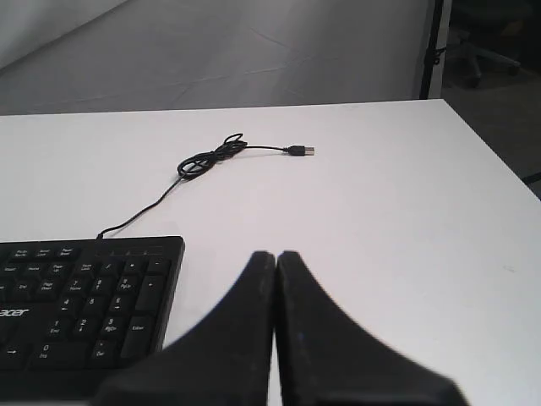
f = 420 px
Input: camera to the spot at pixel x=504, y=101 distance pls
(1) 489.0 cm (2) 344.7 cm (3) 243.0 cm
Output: (3) 243.0 cm
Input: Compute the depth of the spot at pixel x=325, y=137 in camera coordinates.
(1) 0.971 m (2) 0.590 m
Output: (2) 0.590 m
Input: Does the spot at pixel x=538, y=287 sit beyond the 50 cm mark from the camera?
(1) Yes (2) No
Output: (2) No
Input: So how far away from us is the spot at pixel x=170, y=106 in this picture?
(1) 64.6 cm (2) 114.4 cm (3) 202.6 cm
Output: (2) 114.4 cm
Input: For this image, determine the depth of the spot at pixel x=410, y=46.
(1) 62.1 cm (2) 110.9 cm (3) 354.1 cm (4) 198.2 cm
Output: (2) 110.9 cm
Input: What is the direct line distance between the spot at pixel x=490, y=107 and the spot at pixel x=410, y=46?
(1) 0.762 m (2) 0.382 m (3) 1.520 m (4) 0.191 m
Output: (3) 1.520 m
